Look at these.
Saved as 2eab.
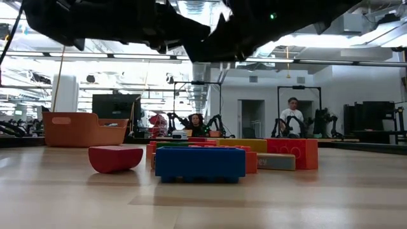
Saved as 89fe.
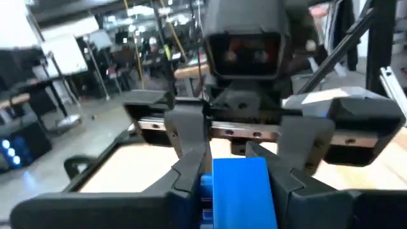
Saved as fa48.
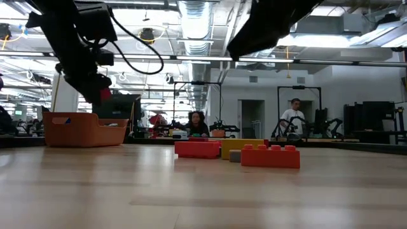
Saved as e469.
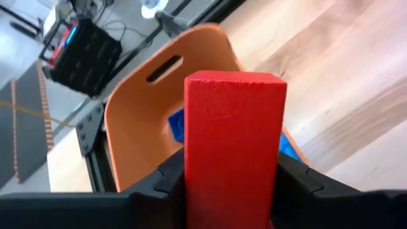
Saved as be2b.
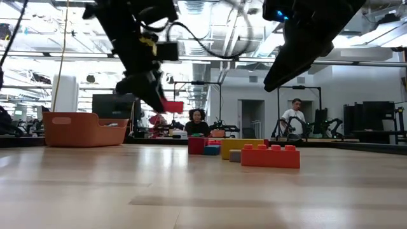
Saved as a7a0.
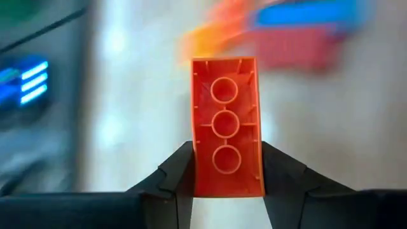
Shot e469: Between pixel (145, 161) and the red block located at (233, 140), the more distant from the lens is pixel (145, 161).
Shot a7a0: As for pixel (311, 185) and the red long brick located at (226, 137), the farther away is the red long brick located at (226, 137).
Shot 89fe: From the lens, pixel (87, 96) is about 4.86 m away.
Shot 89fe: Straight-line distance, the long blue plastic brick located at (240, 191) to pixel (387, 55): 0.57 m.
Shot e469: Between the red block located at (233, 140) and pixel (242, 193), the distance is 0.02 m.
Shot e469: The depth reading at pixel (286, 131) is 0.16 m.
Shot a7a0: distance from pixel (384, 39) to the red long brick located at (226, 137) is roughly 0.14 m
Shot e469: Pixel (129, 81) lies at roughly 0.22 m from the camera.
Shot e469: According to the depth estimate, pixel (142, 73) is 0.21 m from the camera.
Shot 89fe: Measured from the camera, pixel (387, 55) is 0.45 m away.
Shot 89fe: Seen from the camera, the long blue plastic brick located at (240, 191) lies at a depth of 0.07 m.
